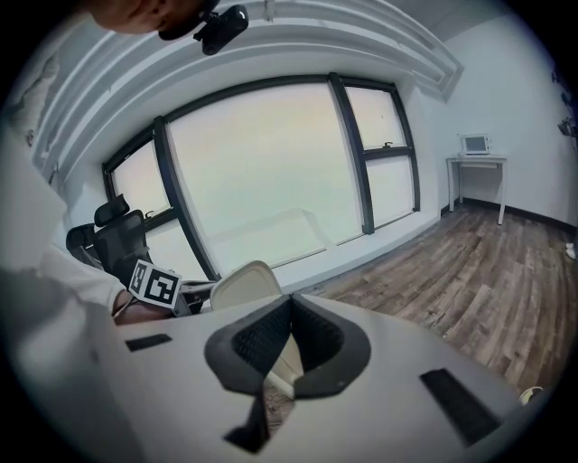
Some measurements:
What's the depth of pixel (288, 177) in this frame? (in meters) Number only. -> 1.173
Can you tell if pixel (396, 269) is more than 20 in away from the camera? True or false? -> true
